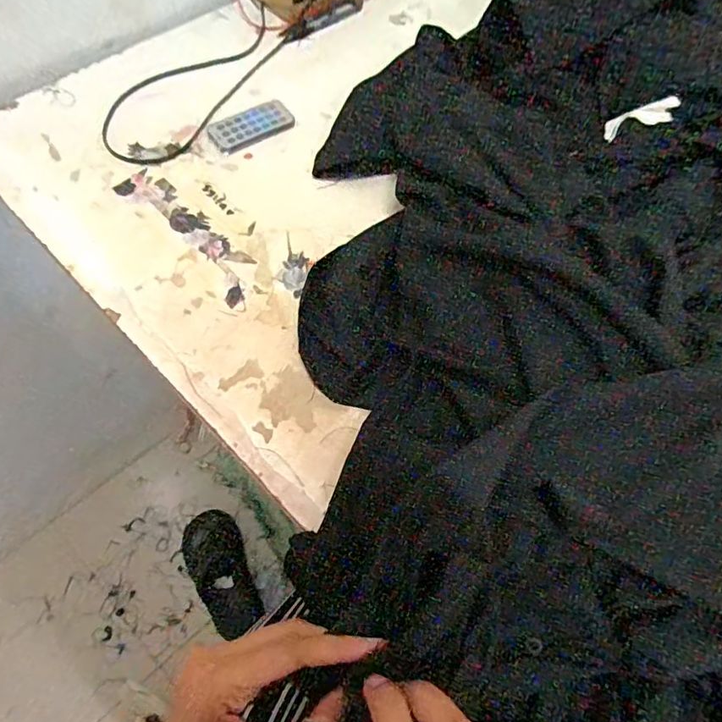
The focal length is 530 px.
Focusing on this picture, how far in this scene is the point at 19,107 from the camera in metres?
0.566

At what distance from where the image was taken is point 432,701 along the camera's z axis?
22.3 centimetres

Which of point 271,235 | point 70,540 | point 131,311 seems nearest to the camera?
point 131,311

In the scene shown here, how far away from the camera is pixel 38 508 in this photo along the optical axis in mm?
1032

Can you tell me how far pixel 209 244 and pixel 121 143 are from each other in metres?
0.154

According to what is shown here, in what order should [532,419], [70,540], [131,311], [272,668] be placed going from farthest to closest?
[70,540] > [131,311] > [532,419] > [272,668]

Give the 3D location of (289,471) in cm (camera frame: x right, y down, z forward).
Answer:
(-5.5, 8.7, 39.5)

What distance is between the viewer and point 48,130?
55.8cm

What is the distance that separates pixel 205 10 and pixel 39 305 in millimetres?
492

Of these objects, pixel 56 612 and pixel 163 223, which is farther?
pixel 56 612

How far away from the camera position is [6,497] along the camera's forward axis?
0.978 metres

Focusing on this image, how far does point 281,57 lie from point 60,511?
93.6 centimetres

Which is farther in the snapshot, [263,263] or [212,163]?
[212,163]

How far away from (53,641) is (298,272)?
0.943 meters

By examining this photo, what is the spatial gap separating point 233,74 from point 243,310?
0.302 m

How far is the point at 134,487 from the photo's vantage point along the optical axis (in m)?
1.106

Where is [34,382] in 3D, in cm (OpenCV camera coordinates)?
(-55.9, 4.5, 91.4)

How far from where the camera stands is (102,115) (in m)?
0.573

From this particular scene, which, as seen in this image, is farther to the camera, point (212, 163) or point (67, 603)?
point (67, 603)

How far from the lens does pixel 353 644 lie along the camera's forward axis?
0.808 ft

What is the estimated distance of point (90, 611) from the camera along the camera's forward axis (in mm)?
982

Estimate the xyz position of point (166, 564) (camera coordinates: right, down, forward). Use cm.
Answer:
(-39.4, 42.1, 102.9)

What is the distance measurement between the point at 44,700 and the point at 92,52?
105.3 centimetres
